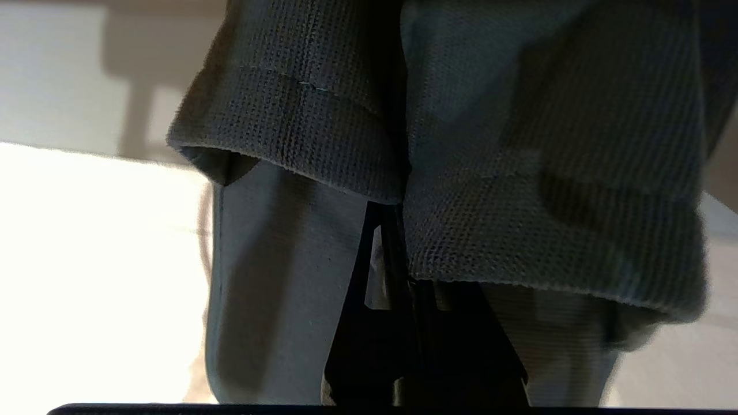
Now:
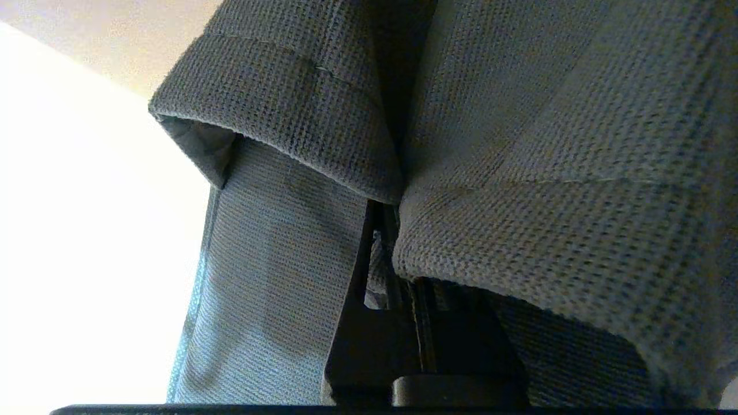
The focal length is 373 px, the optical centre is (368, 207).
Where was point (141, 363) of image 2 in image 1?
[142, 296]
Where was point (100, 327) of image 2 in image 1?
[90, 286]
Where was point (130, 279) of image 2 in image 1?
[101, 230]
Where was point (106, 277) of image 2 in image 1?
[78, 239]
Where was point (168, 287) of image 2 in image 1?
[139, 219]
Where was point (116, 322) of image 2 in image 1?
[104, 274]
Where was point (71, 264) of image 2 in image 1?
[37, 246]
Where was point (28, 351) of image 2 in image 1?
[28, 343]
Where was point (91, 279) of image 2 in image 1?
[63, 248]
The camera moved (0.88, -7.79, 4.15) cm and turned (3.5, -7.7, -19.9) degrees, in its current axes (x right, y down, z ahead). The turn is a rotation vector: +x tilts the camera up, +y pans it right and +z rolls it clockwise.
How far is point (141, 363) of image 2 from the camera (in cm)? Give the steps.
Same point in image 1: (142, 296)
Lens distortion: small
Without the rotation = (142, 296) rotated by (-3.5, 7.7, 19.9) degrees = (184, 243)
Shift in y = 243 - 363 = -120 px
Pixels from centre = 243 - 207 = 36 px
Depth = (focal length × move down - pixels from centre × move ahead) / shift = (373 × (-7.79) - 36 × 4.15) / (-120) = (-2905.67 - 149.4) / (-120) = -3055.07 / (-120) = 25.5 cm
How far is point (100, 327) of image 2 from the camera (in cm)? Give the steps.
Same point in image 1: (90, 286)
Lens distortion: small
Without the rotation = (90, 286) rotated by (-3.5, 7.7, 19.9) degrees = (146, 218)
Shift in y = 218 - 327 = -109 px
Pixels from centre = 218 - 207 = 11 px
Depth = (focal length × move down - pixels from centre × move ahead) / shift = (373 × (-7.79) - 11 × 4.15) / (-109) = (-2905.67 - 45.65) / (-109) = -2951.32 / (-109) = 27.1 cm
